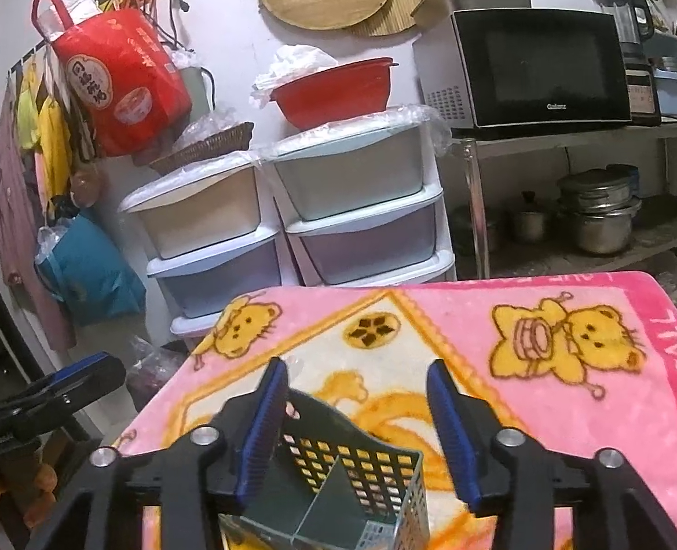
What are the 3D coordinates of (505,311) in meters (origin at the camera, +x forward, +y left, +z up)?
(0.482, -0.245, -0.054)

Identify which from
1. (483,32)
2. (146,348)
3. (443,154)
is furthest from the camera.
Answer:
(146,348)

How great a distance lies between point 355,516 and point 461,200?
39.23 inches

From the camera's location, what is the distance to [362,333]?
0.54 metres

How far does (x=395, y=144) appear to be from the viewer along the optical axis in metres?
0.66

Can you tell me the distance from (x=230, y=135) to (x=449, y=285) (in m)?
0.55

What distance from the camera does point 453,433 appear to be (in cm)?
8.2

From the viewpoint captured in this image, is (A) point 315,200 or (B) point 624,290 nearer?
(B) point 624,290

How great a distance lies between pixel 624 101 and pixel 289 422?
867 mm

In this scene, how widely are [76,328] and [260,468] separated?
4.598ft

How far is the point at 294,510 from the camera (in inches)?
9.67

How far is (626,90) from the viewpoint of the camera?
504 mm

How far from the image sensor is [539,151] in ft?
3.27

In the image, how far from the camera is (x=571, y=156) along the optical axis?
3.283ft

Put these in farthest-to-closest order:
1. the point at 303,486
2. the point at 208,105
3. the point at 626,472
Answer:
the point at 208,105
the point at 303,486
the point at 626,472

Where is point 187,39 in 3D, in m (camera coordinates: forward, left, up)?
(0.820, 0.460, 0.703)

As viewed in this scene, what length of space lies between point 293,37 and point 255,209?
541mm

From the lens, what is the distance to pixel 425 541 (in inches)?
8.47

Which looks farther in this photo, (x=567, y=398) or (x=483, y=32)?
(x=483, y=32)

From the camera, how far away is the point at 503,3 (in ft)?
1.75

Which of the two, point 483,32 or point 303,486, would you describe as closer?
point 303,486

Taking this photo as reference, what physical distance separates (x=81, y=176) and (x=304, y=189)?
2.443 ft

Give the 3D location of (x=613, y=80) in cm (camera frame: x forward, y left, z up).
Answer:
(50.9, -58.8, 42.9)
